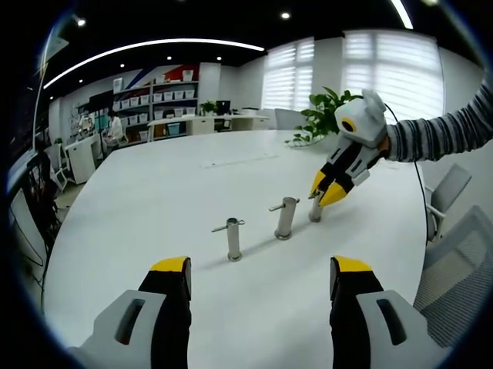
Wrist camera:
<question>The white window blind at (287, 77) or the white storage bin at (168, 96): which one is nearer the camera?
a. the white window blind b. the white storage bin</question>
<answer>a.</answer>
